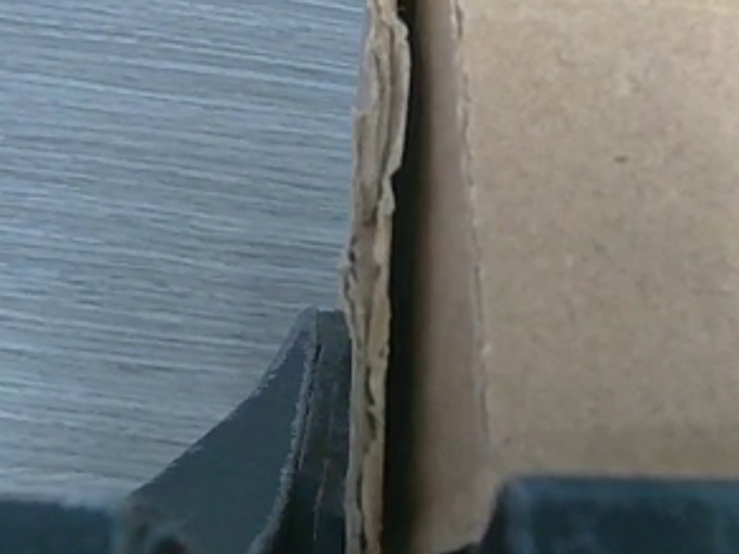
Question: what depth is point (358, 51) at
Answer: Approx. 10.8 inches

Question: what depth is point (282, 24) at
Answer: Approx. 10.9 inches

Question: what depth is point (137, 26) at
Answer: Approx. 10.7 inches

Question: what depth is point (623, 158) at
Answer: Approx. 3.1 inches

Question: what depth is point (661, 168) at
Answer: Approx. 3.0 inches

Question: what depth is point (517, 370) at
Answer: Approx. 2.7 inches

